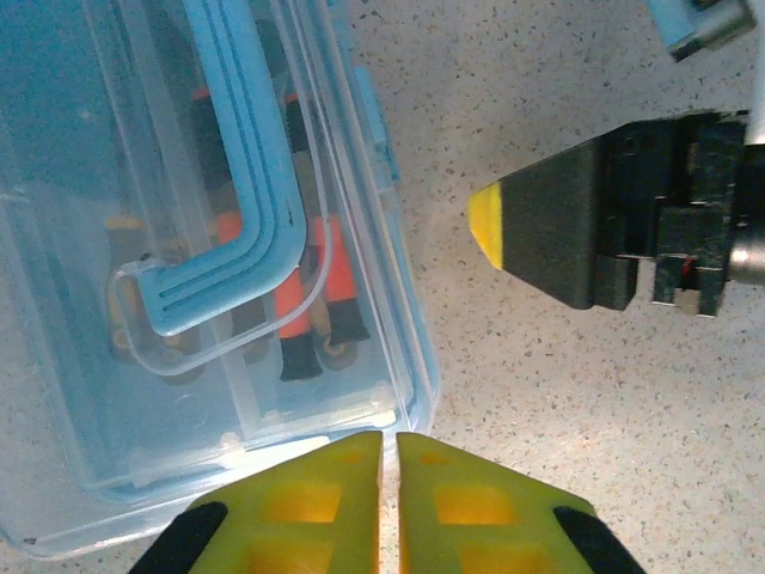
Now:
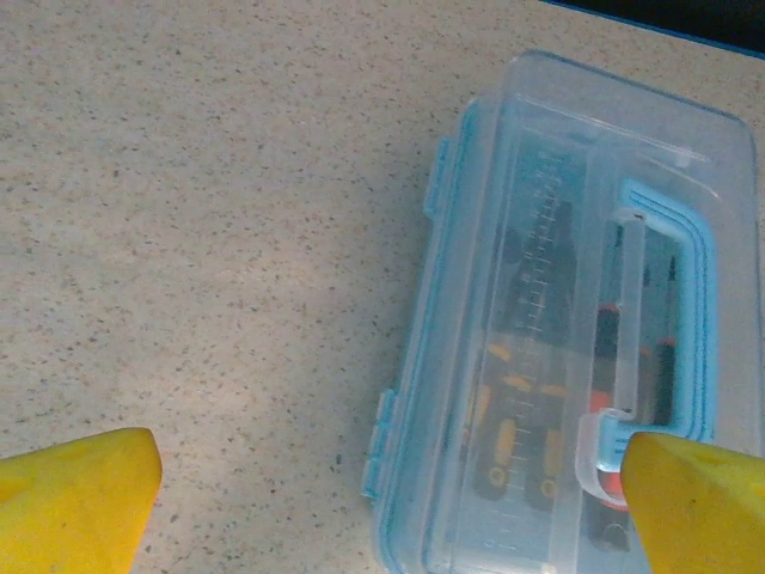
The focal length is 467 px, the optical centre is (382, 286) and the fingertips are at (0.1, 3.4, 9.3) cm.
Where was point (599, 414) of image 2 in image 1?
[128, 272]
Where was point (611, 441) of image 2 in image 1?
[156, 299]
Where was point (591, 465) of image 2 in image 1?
[149, 331]
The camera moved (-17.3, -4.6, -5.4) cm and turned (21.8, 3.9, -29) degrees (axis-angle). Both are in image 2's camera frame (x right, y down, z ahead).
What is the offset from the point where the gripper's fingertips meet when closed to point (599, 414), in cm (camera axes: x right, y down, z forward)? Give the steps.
Same point in image 1: (128, 272)
Lens distortion: small
With the camera's turn undone = (128, 272) rotated by (-21.8, -3.9, 29) degrees = (80, 311)
Parallax in x = 80 - 599 = -519 px
Pixels from centre = 80 - 382 = -302 px
Depth = (focal length * move right - pixels from centre * move ahead) / parallax = (467 * (-17.3) - (-302) * (-5.4)) / (-519) = (-8079.1 - 1630.8) / (-519) = -9709.9 / (-519) = 18.7 cm
Right of the camera = (x - centre x) * depth / focal length = (599 - 382) * 18.7 / 467 = 8.7 cm
Down from the camera = (y - centre y) * depth / focal length = (414 - 286) * 18.7 / 467 = 5.1 cm
From the fingertips = (right, down, depth) - fingertips = (8.7, 5.1, 18.7) - (0.1, 3.4, 9.3) = (8.6, 1.7, 9.4) cm
Between the fingers? no
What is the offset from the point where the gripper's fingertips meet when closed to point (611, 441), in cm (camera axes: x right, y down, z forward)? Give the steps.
Same point in image 1: (156, 299)
Lens distortion: small
With the camera's turn undone = (156, 299) rotated by (-21.8, -3.9, 29) degrees = (85, 349)
Parallax in x = 85 - 611 = -526 px
Pixels from centre = 85 - 382 = -297 px
Depth = (focal length * move right - pixels from centre * move ahead) / parallax = (467 * (-17.3) - (-297) * (-5.4)) / (-526) = (-8079.1 - 1603.8) / (-526) = -9682.9 / (-526) = 18.4 cm
Right of the camera = (x - centre x) * depth / focal length = (611 - 382) * 18.4 / 467 = 9.0 cm
Down from the camera = (y - centre y) * depth / focal length = (441 - 286) * 18.4 / 467 = 6.1 cm
From the fingertips = (right, down, depth) - fingertips = (9.0, 6.1, 18.4) - (0.1, 3.4, 9.3) = (8.9, 2.7, 9.1) cm
Between the fingers? no
